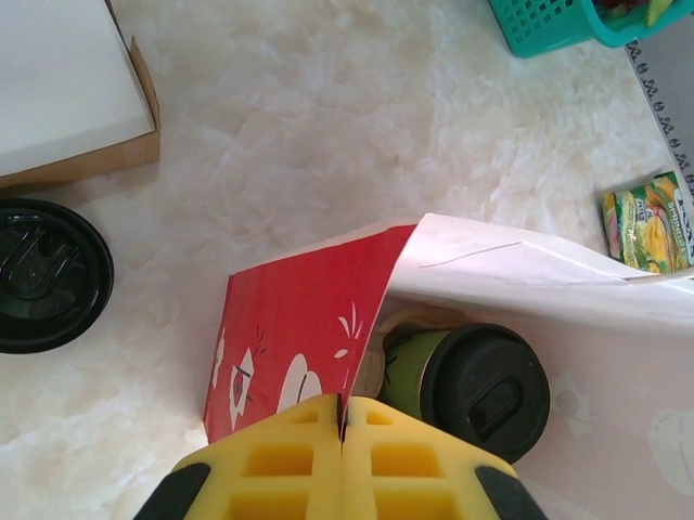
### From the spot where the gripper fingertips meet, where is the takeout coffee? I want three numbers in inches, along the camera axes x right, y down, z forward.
(3.2, 1.5, 5.8)

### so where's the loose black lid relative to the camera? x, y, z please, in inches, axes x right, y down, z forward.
(-7.0, 0.3, 10.1)

